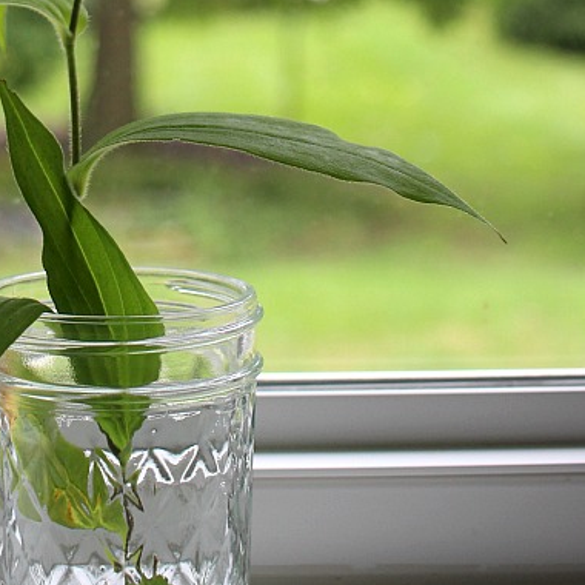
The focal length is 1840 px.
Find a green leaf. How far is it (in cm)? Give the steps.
Pixel: (282, 150)
Opposite edges: (106, 134), (491, 227)
Span in pixels = sqrt((491 - 106)^2 + (227 - 134)^2) = 396 px
Actual span ≈ 9.2 cm
Distance from the camera = focal length * actual span / span in pixels = 1840 * 9.2 / 396 = 42.7 cm
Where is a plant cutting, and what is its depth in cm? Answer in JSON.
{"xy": [96, 320], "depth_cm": 43.4}
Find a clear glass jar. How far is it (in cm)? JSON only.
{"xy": [122, 501], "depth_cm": 45.4}
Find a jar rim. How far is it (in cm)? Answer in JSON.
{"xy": [193, 319], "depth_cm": 45.8}
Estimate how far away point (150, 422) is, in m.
0.457
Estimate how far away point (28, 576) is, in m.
0.462
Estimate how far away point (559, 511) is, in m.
0.529
